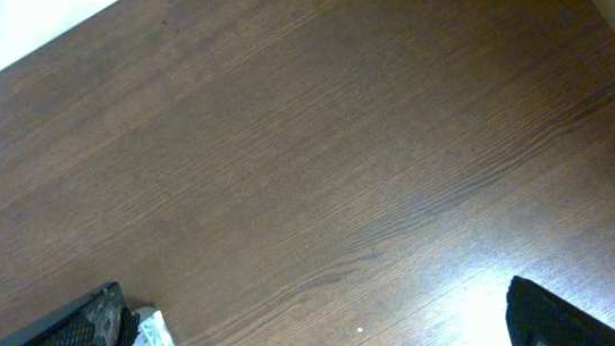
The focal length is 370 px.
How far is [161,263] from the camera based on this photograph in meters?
0.419

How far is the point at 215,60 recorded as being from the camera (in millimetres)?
436

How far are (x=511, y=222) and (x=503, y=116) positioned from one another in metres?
0.123

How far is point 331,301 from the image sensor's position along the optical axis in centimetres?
41.5

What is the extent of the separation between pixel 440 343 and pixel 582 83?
1.119ft

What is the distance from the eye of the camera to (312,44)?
0.436 metres

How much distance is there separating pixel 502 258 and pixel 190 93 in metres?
0.406

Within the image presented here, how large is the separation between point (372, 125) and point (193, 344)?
1.055 ft

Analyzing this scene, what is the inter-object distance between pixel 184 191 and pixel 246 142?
92mm

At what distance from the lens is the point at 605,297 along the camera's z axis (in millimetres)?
412

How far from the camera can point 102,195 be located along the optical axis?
0.426 metres

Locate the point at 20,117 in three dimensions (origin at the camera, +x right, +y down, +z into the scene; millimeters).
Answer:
(-345, -67, 433)

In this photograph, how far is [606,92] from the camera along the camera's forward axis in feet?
1.403

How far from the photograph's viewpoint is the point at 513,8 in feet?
1.431

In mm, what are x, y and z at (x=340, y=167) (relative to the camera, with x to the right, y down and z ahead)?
(38, -7, 425)

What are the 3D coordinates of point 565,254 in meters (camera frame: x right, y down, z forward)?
(0.290, 0.092, 0.415)

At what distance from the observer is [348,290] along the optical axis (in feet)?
1.362

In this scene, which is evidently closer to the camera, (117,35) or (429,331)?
(429,331)

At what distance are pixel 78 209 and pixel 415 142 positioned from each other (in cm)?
40.0
